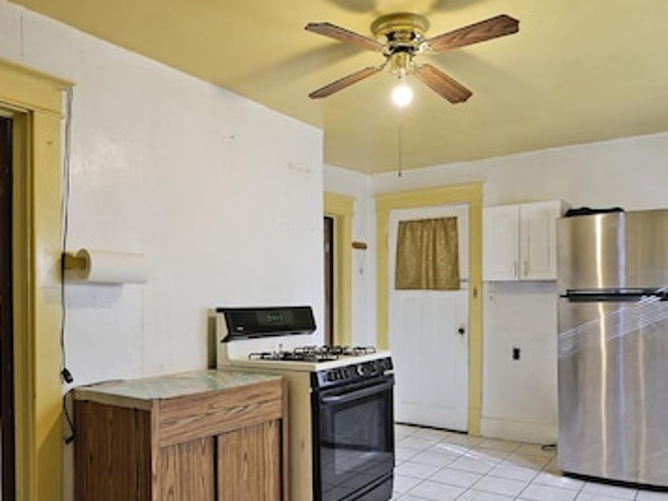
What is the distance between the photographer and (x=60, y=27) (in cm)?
252

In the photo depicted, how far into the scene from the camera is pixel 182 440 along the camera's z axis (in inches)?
86.7

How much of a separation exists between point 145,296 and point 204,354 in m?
0.49

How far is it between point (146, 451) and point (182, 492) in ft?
0.82

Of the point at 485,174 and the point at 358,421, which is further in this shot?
the point at 485,174

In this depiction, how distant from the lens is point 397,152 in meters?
4.73

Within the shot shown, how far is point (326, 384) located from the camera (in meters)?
2.77

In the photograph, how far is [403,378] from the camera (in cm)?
523

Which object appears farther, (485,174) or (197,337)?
(485,174)

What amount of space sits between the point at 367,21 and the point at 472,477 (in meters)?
2.90

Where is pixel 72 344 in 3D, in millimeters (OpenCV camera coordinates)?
(-1140, 417, 2445)

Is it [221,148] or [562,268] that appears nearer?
[221,148]

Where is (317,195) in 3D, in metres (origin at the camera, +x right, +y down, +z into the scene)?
(-0.11, -0.37, 3.94)

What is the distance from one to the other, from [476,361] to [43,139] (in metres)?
3.71

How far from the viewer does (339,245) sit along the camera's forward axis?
5251mm

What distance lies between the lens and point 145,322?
9.03 ft

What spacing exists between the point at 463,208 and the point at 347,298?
1304 millimetres

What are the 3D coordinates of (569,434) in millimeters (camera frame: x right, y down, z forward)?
(1592, 1249, 3700)

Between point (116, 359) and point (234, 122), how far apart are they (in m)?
1.51

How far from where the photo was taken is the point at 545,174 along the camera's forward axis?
182 inches

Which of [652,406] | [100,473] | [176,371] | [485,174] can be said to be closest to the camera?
[100,473]

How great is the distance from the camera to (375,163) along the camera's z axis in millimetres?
5141

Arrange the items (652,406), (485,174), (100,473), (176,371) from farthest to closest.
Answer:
(485,174) → (652,406) → (176,371) → (100,473)
